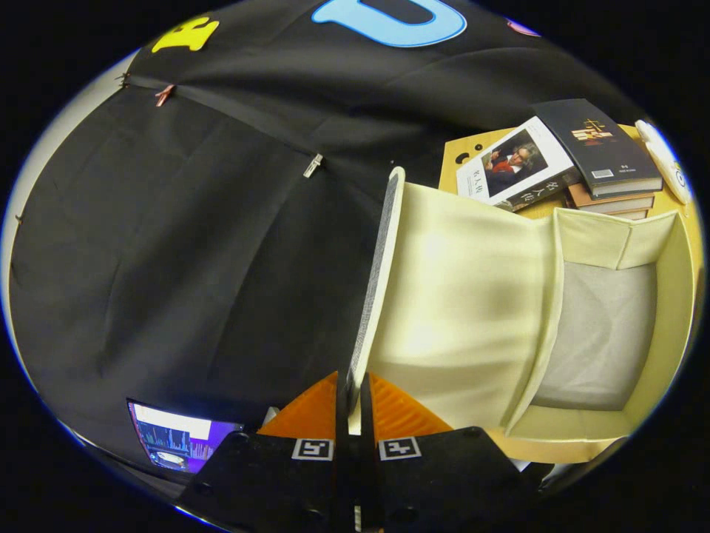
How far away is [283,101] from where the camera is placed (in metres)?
0.581

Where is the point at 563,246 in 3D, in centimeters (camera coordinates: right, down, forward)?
(22.4, -2.8, 18.9)

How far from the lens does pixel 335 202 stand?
2.859 feet

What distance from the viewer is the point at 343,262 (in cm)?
88.1

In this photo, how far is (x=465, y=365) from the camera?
0.551ft

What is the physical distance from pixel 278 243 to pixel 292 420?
73.1 centimetres

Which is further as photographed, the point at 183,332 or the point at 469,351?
the point at 183,332

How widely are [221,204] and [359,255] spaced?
0.533 m

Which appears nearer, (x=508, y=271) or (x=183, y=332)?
(x=508, y=271)

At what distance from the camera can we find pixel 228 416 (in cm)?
58.5

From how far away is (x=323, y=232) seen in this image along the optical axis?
0.844 metres

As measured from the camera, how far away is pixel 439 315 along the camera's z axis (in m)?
0.172

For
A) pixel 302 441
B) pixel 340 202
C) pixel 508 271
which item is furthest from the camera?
pixel 340 202

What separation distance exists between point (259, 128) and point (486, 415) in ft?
3.381

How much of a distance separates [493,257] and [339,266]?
2.295 feet

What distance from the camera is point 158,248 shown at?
54.6 centimetres

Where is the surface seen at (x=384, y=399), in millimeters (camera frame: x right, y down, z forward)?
(15, 75, 103)

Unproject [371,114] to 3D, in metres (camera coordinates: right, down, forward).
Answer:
(0.050, -0.538, 0.608)

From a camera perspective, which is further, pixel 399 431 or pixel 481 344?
pixel 481 344

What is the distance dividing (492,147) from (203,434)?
1.153 meters

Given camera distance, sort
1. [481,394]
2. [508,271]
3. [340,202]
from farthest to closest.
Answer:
[340,202] > [508,271] > [481,394]

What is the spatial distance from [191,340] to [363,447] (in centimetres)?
74.3

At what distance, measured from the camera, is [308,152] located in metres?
0.806
